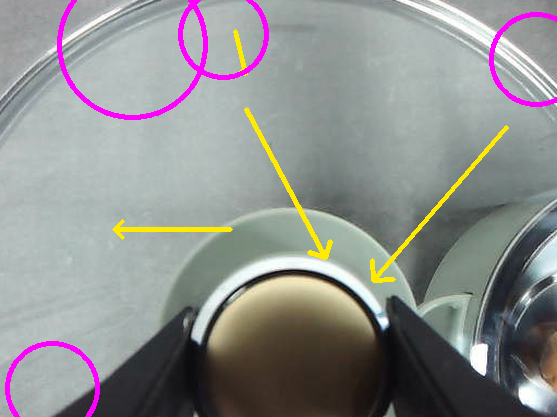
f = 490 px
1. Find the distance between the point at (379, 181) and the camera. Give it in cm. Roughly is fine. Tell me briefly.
43 centimeters from the camera.
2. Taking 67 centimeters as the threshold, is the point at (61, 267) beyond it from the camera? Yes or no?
No.
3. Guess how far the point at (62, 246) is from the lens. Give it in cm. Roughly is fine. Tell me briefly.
Looks like 43 centimeters.
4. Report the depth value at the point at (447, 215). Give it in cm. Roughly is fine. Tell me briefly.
Approximately 42 centimeters.
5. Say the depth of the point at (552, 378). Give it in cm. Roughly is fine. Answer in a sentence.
I'd say 31 centimeters.
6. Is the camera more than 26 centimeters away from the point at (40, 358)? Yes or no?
Yes.
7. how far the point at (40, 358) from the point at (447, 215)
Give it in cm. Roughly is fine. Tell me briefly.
Just about 36 centimeters.
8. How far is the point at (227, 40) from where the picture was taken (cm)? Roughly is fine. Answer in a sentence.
I'd say 46 centimeters.
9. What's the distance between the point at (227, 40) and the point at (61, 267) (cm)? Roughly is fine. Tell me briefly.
25 centimeters or so.
